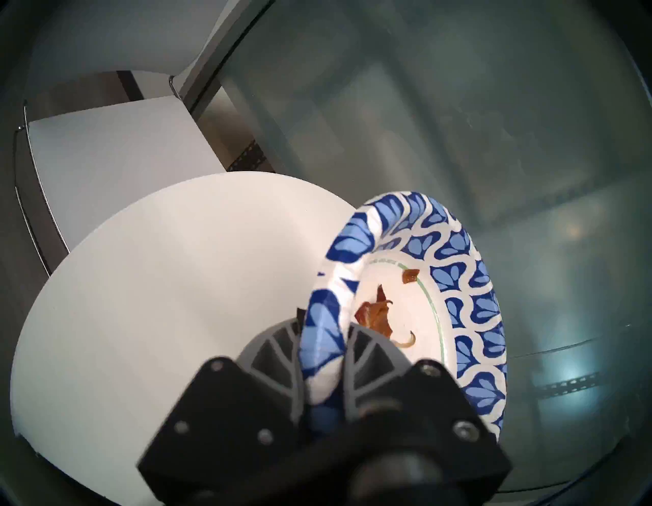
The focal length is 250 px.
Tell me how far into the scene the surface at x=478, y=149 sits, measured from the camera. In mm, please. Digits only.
571
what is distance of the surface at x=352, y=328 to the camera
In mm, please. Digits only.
107
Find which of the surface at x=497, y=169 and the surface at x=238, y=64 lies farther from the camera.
surface at x=238, y=64
